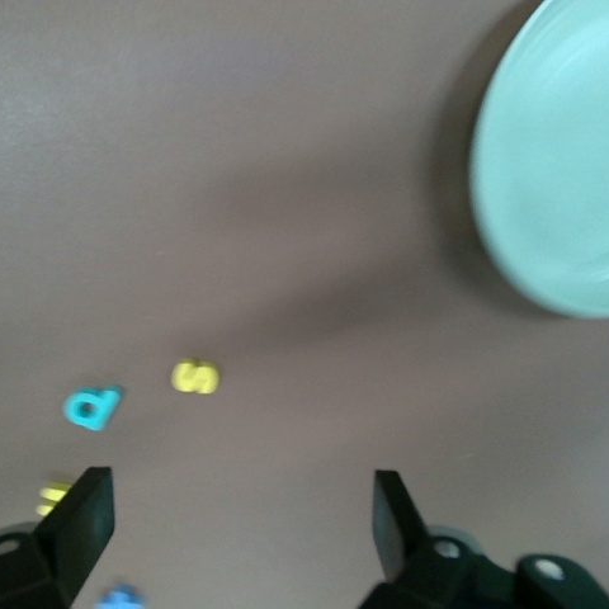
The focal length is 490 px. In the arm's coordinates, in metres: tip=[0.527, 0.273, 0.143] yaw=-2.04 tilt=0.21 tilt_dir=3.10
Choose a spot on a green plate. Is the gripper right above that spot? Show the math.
Green plate: at (581, 165)
Spot straight below the gripper: (238, 331)
Error right in the image ~ 0.203 m
Error up in the image ~ 0.096 m
Image right, in the arm's axes = (cos(yaw), sin(yaw)) = (cos(-2.04), sin(-2.04)) = (-0.452, -0.892)
Image up, in the arm's axes = (-sin(yaw), cos(yaw)) = (0.892, -0.452)
Move = error right * image right + error up * image up = 0.203 * (-0.452, -0.892) + 0.096 * (0.892, -0.452) = (-0.006, -0.224) m
New position = tip + move = (0.527, 0.273) + (-0.006, -0.224) = (0.521, 0.049) m
Length of the move = sqrt((-0.006)**2 + (-0.224)**2) = 0.224 m
Lined up (within 0.02 m)? 0.224 >= 0.02, so no
